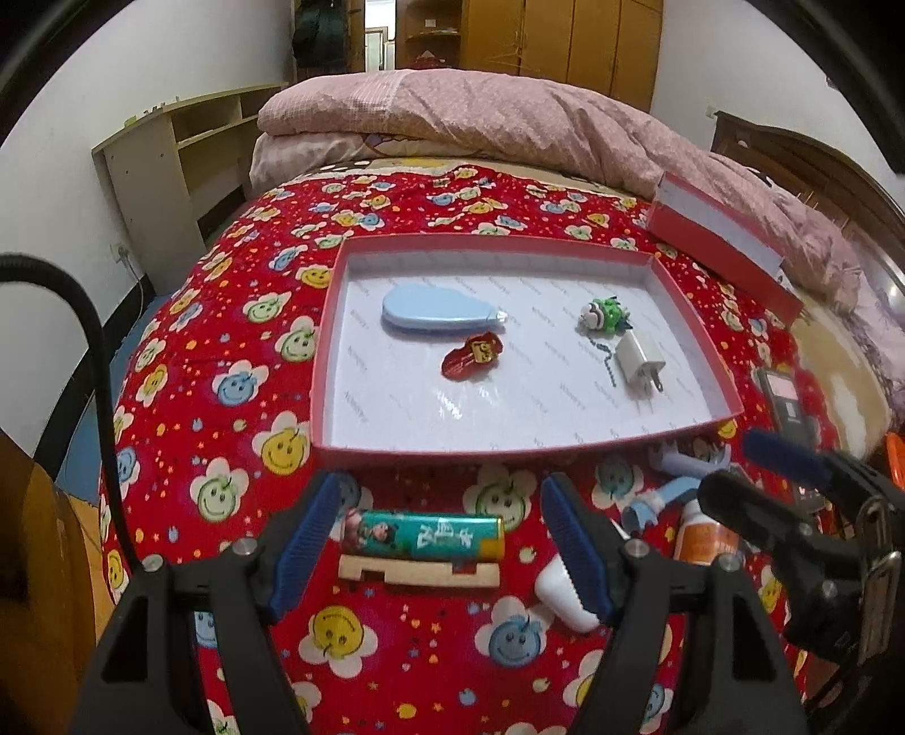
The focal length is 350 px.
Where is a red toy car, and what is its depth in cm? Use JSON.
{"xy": [473, 357], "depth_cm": 20.6}
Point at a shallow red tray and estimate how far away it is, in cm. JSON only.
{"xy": [668, 438], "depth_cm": 17.4}
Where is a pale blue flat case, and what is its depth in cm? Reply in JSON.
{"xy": [435, 308], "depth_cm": 22.7}
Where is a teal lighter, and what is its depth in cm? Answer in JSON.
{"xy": [425, 535], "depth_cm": 15.4}
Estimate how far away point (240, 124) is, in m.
1.04
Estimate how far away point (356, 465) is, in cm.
17.0
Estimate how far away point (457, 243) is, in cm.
25.6
